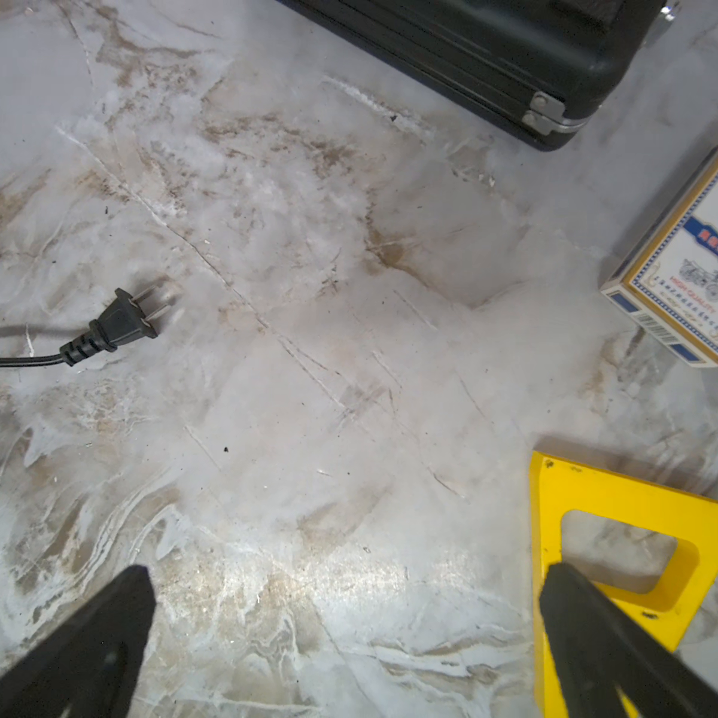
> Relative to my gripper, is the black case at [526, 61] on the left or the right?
right
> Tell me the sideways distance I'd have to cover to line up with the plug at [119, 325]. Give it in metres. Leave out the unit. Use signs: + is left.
0.126
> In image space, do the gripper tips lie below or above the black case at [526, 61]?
below
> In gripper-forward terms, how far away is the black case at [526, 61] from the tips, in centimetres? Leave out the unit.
13.9
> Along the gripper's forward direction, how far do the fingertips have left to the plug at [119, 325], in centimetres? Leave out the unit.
13.9
